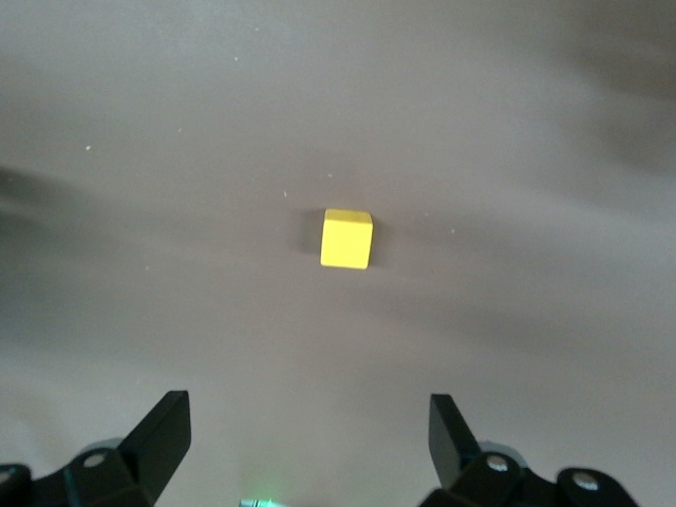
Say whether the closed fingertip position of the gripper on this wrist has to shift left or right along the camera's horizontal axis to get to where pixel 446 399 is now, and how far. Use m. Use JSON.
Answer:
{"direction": "right", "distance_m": 0.046}

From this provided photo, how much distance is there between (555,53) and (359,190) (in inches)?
9.16

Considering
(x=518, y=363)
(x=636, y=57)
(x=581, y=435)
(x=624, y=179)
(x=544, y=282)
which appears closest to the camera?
(x=636, y=57)

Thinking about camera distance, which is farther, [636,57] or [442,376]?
[442,376]

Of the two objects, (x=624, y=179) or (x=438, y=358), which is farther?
(x=438, y=358)

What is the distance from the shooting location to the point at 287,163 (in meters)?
0.440

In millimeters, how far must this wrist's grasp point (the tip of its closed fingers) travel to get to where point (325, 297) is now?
332

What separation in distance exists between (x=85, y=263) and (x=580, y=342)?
0.616 metres

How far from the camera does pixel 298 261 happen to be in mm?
480

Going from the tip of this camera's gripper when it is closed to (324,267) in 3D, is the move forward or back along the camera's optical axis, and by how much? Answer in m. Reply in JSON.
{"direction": "forward", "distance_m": 0.319}

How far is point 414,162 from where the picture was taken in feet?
1.430

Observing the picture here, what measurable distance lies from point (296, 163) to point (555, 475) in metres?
0.571

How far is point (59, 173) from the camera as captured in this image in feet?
1.474

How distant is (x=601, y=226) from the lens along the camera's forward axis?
0.454 m

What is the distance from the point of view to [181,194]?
45.5 cm

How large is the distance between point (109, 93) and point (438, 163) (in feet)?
1.151

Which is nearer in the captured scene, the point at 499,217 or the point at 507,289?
the point at 499,217

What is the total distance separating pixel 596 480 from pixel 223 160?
1.385 feet

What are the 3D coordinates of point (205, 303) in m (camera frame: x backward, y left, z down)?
(-0.503, 0.166, 0.060)

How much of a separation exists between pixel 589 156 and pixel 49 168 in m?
0.586

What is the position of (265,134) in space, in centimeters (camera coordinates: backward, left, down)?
(-42.9, 7.9, -12.7)

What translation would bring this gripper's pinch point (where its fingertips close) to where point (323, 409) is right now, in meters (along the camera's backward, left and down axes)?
(-0.392, 0.012, 0.150)

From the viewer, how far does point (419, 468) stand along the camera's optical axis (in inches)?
23.24

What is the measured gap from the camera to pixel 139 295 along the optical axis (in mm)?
501

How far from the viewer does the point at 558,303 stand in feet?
1.607

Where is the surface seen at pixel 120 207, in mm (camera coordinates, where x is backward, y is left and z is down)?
(-461, 250, -54)

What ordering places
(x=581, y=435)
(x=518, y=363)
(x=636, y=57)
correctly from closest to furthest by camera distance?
(x=636, y=57), (x=518, y=363), (x=581, y=435)
